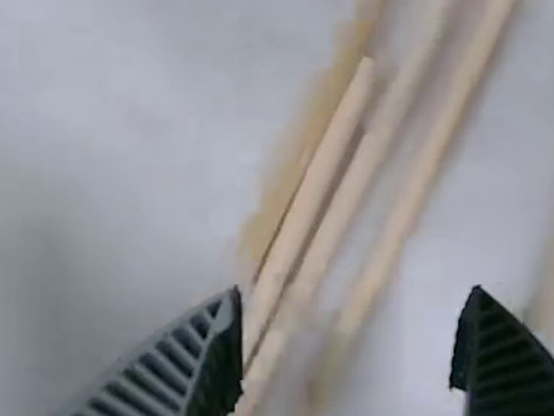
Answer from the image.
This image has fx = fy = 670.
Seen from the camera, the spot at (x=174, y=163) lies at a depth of 15 cm.
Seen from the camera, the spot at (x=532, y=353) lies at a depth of 10 cm.
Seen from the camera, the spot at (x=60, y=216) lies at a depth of 16 cm.
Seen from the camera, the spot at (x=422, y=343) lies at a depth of 17 cm.
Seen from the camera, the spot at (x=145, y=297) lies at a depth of 17 cm.
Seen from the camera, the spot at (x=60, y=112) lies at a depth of 15 cm.
